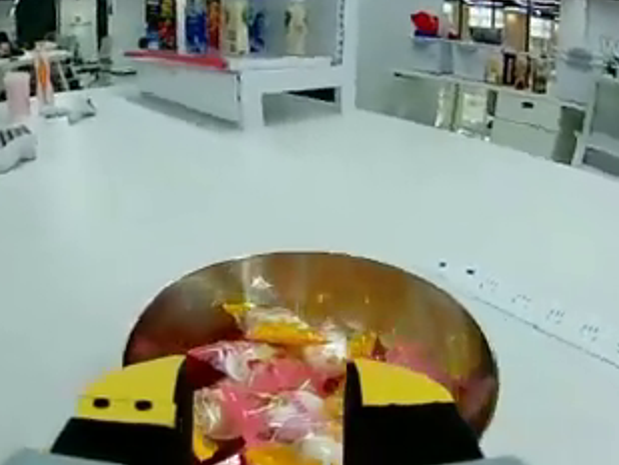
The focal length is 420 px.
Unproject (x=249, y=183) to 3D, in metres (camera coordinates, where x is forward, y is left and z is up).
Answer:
(0.668, 0.096, 0.078)

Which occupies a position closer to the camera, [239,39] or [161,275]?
[161,275]

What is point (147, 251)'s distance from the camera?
0.460 m

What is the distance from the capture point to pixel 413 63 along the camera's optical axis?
8.794ft

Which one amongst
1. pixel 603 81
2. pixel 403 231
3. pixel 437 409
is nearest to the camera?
pixel 437 409

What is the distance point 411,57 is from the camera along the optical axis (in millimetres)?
2671

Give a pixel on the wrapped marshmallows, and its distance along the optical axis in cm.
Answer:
(281, 399), 22.1 cm

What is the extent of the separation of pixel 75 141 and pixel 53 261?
0.556 metres

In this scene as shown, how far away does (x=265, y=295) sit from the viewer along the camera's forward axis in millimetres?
297

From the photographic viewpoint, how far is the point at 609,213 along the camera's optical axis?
0.605 meters

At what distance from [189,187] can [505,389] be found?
52.5 centimetres

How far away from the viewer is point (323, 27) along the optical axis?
1083mm

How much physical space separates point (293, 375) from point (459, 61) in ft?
8.412

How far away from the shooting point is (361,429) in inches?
3.42

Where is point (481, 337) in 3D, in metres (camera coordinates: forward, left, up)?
(0.228, -0.100, -0.064)

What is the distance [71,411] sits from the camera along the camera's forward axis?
0.817ft

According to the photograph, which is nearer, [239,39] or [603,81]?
[239,39]

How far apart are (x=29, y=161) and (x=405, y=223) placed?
2.354 feet
